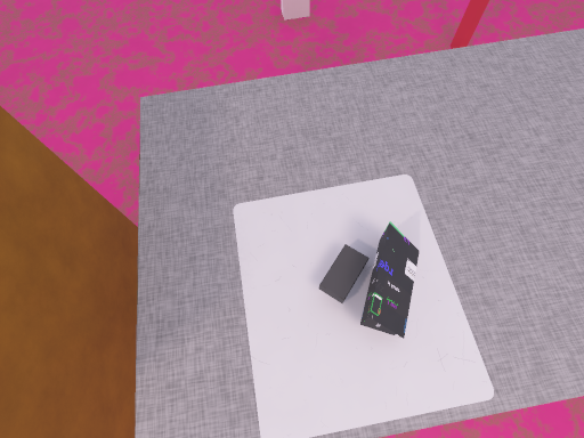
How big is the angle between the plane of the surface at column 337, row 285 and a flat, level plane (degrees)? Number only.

1

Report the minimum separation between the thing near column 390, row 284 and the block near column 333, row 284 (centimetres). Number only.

1.0

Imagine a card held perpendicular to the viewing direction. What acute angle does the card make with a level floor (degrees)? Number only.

25

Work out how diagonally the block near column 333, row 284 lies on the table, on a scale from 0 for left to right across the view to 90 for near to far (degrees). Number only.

56

